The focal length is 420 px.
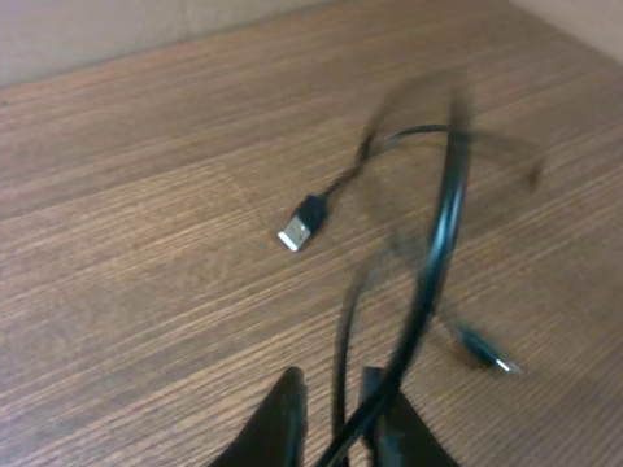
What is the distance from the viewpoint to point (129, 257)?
0.686ft

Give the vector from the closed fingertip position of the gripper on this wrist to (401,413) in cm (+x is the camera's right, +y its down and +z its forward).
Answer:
(0.9, -0.5, -2.6)

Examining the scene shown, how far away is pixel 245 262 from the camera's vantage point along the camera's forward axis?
0.677 feet

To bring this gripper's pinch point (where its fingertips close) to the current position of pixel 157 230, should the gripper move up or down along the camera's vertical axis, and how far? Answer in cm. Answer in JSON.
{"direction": "up", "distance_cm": 3.6}

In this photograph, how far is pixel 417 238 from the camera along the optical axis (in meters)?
0.215

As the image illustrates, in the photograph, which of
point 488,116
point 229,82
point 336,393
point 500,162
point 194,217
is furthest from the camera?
point 229,82

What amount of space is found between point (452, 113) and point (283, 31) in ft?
0.515

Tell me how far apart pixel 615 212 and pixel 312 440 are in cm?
20.5

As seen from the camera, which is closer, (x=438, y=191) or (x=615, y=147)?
(x=438, y=191)

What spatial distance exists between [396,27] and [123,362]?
31.9 centimetres

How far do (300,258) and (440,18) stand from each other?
0.276 metres

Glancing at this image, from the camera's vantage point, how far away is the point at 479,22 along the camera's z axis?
35.5 cm

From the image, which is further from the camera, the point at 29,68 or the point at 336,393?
the point at 29,68

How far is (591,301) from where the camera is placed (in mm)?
192

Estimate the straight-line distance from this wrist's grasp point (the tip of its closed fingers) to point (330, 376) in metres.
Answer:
0.082

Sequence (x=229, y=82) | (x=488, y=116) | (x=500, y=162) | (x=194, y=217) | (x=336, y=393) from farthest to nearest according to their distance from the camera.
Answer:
(x=229, y=82) > (x=488, y=116) > (x=500, y=162) > (x=194, y=217) > (x=336, y=393)

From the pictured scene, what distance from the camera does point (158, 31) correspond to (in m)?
0.307

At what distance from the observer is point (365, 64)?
31.2 cm

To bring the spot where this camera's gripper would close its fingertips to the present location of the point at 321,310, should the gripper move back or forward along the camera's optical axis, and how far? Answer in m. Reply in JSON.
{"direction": "forward", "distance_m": 0.096}

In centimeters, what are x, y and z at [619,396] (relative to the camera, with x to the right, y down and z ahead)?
(12.8, 6.8, 16.5)

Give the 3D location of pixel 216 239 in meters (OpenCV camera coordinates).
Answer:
(-0.048, 0.003, 0.215)

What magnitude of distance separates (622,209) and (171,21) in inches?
12.56

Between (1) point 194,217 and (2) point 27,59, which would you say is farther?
(2) point 27,59

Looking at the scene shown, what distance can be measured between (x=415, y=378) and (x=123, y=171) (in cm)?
19.1

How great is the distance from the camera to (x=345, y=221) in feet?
0.728

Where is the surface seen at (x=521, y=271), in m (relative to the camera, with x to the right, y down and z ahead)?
(0.104, 0.019, 0.202)

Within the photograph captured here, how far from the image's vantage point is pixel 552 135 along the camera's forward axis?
264 mm
